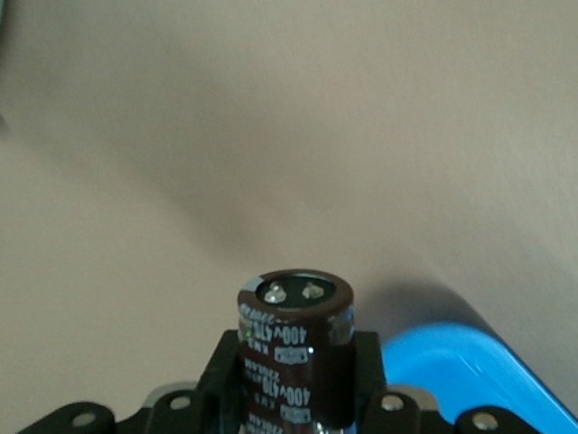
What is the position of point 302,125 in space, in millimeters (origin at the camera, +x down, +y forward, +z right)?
(-42, 241, 7)

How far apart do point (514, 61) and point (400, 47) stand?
0.163 feet

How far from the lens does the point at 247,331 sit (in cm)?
13.4

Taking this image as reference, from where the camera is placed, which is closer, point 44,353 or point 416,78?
point 416,78

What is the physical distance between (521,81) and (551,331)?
12.1 cm

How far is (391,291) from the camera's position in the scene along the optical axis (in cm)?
25.7

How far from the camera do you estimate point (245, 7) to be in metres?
0.230

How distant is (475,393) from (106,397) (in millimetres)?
192

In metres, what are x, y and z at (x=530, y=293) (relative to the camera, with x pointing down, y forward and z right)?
(0.036, 0.247, 0.115)

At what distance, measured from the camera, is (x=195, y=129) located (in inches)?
9.80

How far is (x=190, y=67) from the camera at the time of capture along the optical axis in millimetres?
241

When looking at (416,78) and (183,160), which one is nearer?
(416,78)

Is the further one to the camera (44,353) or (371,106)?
(44,353)

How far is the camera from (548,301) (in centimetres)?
24.6

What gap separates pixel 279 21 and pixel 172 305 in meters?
0.148

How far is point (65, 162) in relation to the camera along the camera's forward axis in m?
0.263

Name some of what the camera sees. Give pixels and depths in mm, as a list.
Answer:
- electrolytic capacitor [293, 372]: 129 mm

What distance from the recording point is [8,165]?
26.8cm
